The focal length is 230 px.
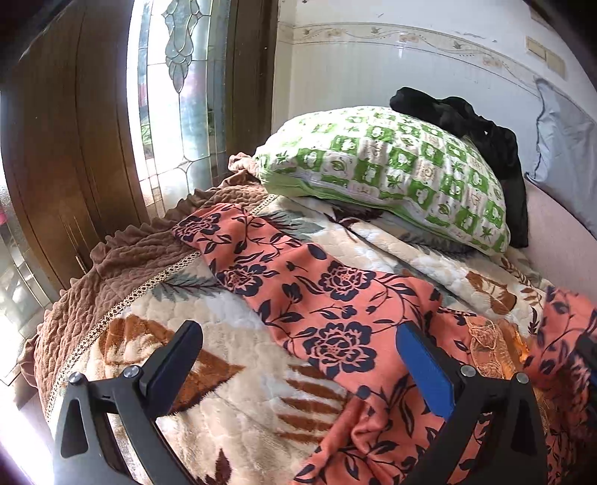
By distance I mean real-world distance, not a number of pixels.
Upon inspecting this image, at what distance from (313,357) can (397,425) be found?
100 millimetres

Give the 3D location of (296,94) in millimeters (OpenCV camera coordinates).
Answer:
(-7, -705, 812)

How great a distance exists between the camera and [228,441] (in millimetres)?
128

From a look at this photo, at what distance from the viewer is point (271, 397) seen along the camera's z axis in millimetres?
165

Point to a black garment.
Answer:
[466, 119]

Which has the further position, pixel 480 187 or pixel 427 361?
pixel 480 187

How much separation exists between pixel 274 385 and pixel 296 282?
12.0 centimetres

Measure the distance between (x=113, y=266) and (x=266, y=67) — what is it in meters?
0.887

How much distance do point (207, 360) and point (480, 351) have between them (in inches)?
12.24

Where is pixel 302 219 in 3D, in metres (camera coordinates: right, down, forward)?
(0.009, -0.064, 0.393)

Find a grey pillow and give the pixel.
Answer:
(563, 149)

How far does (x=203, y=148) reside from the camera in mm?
697

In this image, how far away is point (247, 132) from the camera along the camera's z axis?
0.809m

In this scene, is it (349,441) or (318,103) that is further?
(318,103)

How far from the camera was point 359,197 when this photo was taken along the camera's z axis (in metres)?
0.358

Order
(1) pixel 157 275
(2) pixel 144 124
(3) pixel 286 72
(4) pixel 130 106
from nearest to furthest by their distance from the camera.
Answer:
(1) pixel 157 275
(4) pixel 130 106
(2) pixel 144 124
(3) pixel 286 72

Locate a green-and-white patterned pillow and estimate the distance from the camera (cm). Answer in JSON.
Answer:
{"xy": [392, 168], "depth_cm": 32.0}

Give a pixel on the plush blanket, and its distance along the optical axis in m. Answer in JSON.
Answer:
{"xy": [239, 392], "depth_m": 0.165}

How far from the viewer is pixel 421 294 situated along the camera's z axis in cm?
21.7

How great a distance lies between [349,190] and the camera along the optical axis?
0.349 metres

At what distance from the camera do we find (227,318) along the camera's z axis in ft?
0.749
